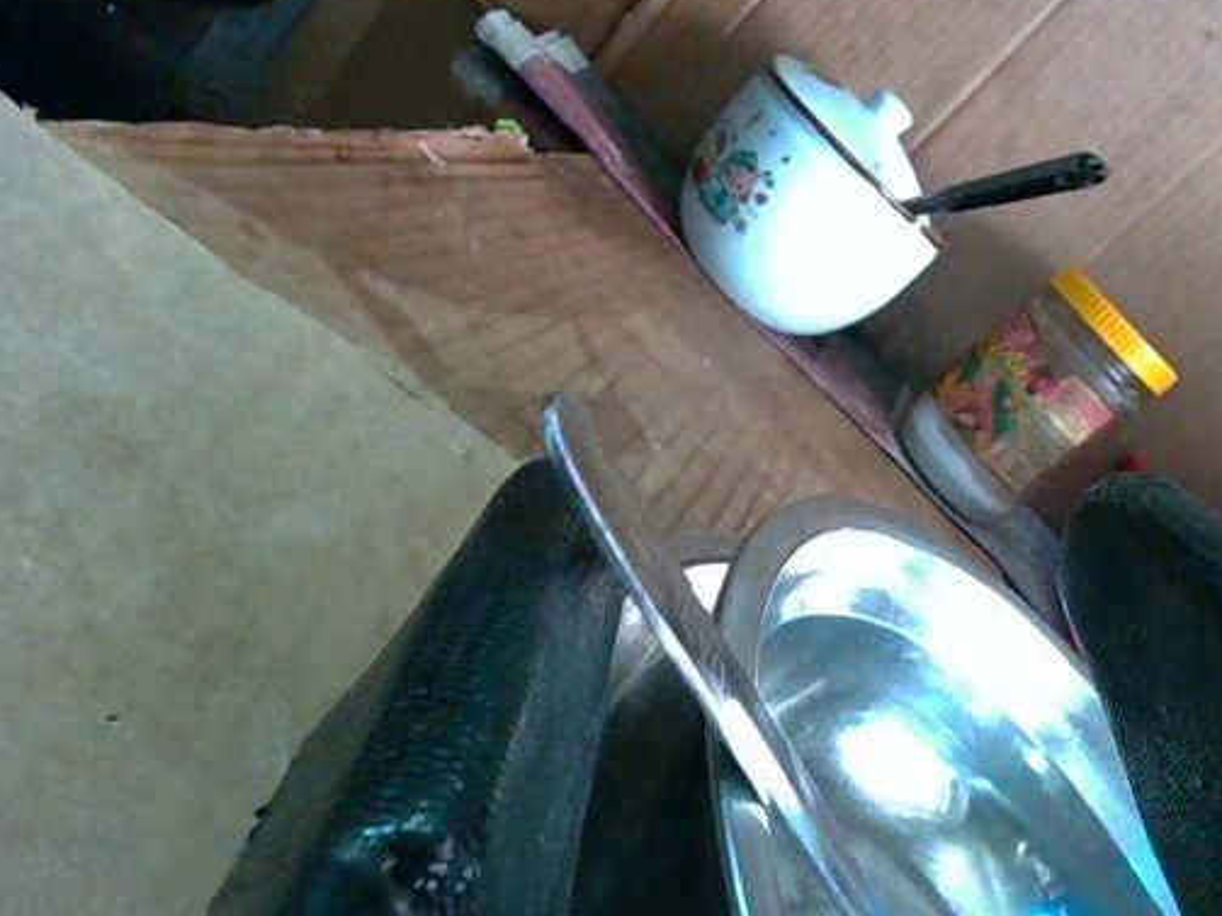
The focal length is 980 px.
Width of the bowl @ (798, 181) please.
About 11.5 centimetres.
